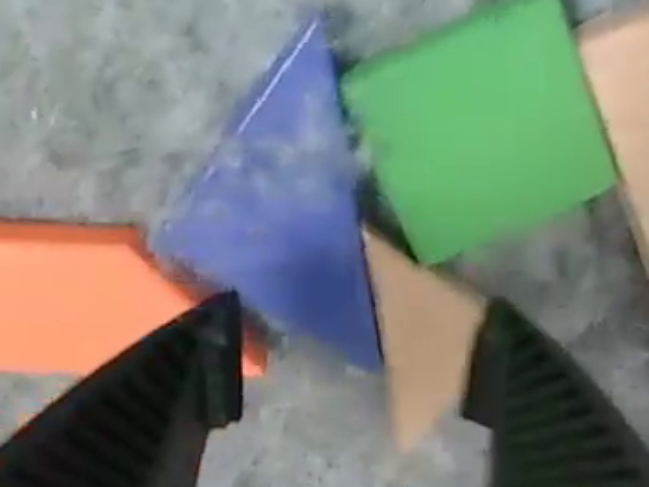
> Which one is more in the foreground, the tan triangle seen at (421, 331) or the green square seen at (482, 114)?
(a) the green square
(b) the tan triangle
(a) the green square
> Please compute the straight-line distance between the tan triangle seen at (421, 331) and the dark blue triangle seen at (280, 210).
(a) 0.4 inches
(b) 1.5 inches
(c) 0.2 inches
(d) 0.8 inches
(b) 1.5 inches
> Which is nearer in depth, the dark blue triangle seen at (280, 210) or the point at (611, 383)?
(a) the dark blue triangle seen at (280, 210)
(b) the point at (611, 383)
(a) the dark blue triangle seen at (280, 210)
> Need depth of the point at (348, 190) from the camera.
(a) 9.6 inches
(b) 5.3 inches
(b) 5.3 inches
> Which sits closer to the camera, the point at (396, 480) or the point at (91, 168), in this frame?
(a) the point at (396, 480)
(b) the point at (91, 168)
(b) the point at (91, 168)
